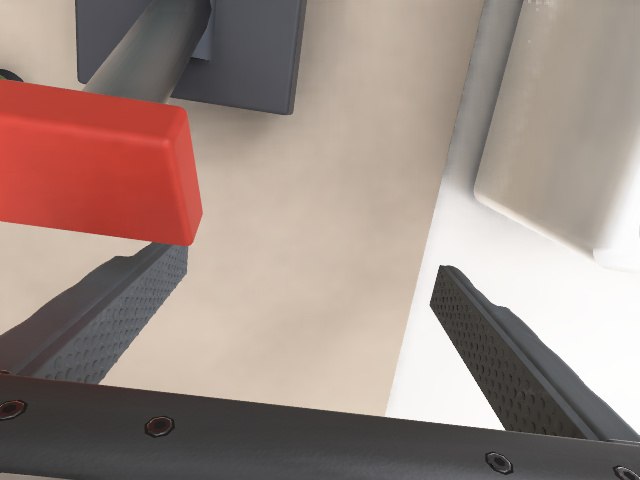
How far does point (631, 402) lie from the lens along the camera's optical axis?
0.303 meters

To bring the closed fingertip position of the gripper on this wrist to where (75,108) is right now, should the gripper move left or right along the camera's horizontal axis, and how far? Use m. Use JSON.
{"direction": "left", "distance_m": 0.049}

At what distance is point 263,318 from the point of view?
0.273 m

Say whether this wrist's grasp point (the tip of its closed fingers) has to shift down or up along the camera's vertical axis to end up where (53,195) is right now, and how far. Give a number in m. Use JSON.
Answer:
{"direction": "up", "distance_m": 0.026}

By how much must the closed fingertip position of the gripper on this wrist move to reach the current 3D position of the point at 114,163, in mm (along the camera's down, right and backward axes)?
(-32, -42, 120)

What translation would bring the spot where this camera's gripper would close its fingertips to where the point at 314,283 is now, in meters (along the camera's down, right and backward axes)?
(0.014, 0.000, -0.058)

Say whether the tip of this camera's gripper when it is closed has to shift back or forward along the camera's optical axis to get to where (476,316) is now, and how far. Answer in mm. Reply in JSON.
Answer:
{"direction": "back", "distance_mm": 49}

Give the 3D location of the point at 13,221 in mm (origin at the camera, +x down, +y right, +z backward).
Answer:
(-5, -83, -108)

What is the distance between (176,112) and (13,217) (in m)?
0.057

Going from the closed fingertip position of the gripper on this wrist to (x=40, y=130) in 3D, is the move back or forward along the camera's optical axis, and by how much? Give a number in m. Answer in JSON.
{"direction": "back", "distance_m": 0.126}

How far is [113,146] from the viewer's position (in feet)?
0.276

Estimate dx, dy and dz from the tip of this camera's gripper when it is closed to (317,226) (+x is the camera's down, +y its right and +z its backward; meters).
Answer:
(-0.024, 0.002, -0.046)

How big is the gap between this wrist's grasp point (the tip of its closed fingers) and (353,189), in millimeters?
65

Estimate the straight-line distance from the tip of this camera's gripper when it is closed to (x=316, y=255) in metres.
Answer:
0.052

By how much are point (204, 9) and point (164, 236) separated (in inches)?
3.85

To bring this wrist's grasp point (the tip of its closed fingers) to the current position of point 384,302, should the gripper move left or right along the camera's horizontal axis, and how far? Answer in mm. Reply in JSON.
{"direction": "right", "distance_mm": 47}

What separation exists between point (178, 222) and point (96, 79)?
46 mm

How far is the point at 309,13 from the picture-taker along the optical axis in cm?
21.7

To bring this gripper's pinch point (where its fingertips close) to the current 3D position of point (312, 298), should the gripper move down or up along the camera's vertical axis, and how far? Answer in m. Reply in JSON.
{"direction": "down", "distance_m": 0.024}

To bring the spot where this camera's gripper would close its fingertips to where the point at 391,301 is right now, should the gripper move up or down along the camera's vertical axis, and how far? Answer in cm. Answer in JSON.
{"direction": "down", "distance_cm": 2.7}
